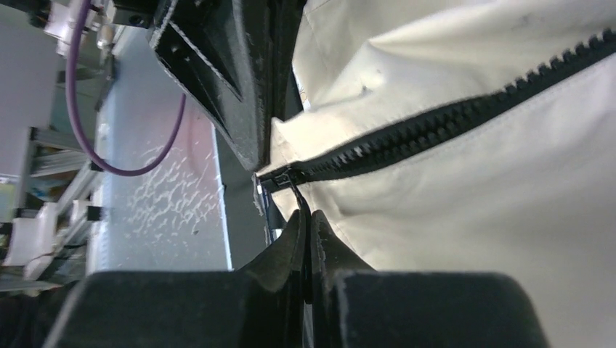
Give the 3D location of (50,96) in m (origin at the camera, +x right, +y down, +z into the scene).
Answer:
(-1.679, -0.523, 2.001)

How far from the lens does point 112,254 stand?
515mm

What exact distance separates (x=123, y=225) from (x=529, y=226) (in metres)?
0.545

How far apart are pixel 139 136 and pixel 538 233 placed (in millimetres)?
564

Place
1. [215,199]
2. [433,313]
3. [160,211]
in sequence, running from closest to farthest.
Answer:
[433,313] → [215,199] → [160,211]

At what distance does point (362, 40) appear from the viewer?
233 millimetres

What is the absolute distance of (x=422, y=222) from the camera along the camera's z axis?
174 millimetres

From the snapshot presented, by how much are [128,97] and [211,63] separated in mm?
563

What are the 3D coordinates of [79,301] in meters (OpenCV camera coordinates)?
(-0.024, 0.013, 0.032)

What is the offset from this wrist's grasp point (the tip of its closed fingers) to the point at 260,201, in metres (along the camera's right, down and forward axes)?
(-0.045, 0.004, 0.138)

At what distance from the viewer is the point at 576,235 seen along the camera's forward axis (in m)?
0.136

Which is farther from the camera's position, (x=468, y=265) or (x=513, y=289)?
(x=468, y=265)

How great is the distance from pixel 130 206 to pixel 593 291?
1.812 ft

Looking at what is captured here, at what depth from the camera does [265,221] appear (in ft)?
0.908

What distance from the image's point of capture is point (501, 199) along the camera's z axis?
0.500ft

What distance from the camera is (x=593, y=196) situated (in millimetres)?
134

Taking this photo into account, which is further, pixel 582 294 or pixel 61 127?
pixel 61 127

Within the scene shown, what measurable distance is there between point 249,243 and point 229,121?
0.155 metres

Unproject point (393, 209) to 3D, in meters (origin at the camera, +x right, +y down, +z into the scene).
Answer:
(0.046, 0.018, 0.176)

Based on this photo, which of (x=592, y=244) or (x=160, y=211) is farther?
(x=160, y=211)

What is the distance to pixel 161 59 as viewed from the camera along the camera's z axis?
0.158 meters

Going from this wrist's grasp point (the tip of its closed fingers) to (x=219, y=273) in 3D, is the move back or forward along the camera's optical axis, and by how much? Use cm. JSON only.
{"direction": "back", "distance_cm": 11.5}

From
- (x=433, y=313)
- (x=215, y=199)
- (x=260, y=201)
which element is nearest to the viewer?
(x=433, y=313)

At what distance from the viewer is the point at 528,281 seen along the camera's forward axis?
0.476 ft

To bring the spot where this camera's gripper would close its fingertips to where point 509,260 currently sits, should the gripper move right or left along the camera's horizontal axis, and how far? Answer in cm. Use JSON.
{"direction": "right", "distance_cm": 9.8}

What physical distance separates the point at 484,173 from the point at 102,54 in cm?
97.1

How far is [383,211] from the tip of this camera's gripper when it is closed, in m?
0.051
